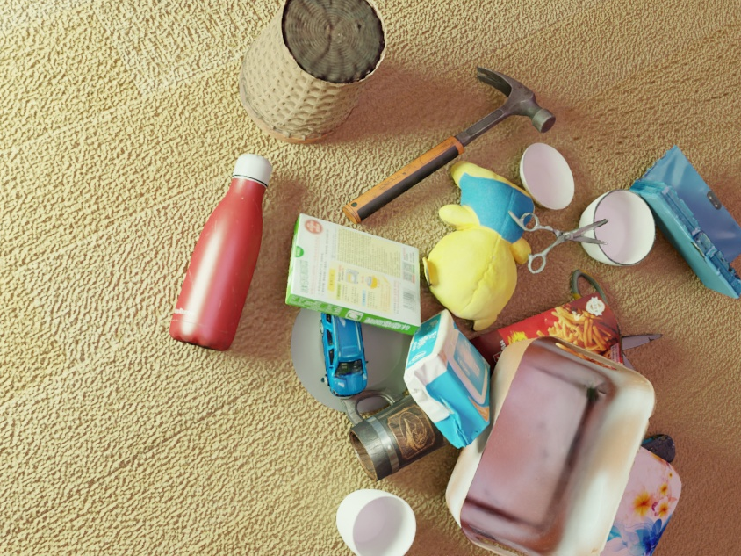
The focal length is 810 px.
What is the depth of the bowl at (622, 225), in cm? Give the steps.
Edges: (578, 224), (655, 224)
Real span ≈ 11.5 cm
Span in pixels = 655 − 578 = 77 px
Distance from the camera = focal length × real span / span in pixels = 810 × 11.5 / 77 = 121.0 cm
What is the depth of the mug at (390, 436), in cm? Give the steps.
Edges: (358, 457), (431, 421)
Real span ≈ 10.4 cm
Span in pixels = √((431 − 358)² + (457 − 421)²) = 81 px
Distance from the camera = focal length × real span / span in pixels = 810 × 10.4 / 81 = 104.0 cm
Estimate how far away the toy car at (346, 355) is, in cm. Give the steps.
Edges: (340, 316), (349, 396)
Real span ≈ 10.0 cm
Span in pixels = √((349 − 340)² + (396 − 316)²) = 81 px
Distance from the camera = focal length × real span / span in pixels = 810 × 10.0 / 81 = 100.0 cm
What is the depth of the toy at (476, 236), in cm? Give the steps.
Edges: (501, 176), (458, 318)
Real span ≈ 20.3 cm
Span in pixels = √((501 − 458)² + (318 − 176)²) = 148 px
Distance from the camera = focal length × real span / span in pixels = 810 × 20.3 / 148 = 111.1 cm
